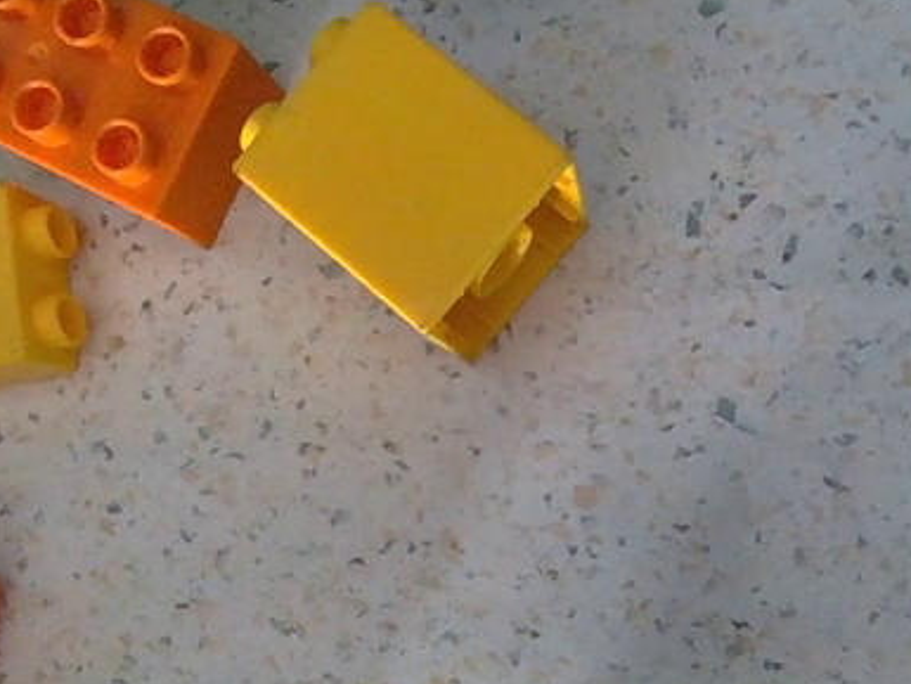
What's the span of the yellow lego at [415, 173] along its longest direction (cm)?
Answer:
approx. 4.8 centimeters
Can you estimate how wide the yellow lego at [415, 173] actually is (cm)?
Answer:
approx. 3.1 centimeters
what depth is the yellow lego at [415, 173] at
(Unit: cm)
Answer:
approx. 12.8 centimeters
